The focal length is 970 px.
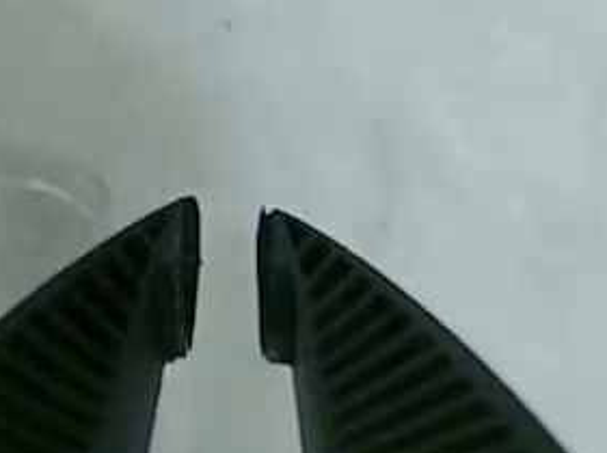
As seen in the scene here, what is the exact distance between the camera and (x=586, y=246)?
0.488 feet

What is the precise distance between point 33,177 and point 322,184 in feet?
0.15

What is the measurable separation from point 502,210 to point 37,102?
7.1 cm

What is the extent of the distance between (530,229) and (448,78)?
0.089 feet

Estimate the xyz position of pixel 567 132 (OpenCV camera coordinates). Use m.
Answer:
(0.038, -0.014, 0.142)

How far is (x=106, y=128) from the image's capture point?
14.5 centimetres

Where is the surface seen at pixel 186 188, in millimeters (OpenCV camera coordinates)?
(-18, -6, 148)

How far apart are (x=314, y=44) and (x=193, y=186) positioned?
0.03 meters

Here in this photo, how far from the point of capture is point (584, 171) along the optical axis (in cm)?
14.4

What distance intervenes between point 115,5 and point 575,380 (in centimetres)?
9.2

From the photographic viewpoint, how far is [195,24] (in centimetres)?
13.9

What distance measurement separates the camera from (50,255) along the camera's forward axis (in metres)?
0.15

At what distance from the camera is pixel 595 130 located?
0.464 ft

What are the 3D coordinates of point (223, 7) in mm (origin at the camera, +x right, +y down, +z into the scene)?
(-11, -31, 137)

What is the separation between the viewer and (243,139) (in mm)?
145

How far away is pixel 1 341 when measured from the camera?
0.10 meters

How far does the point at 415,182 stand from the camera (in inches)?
5.74
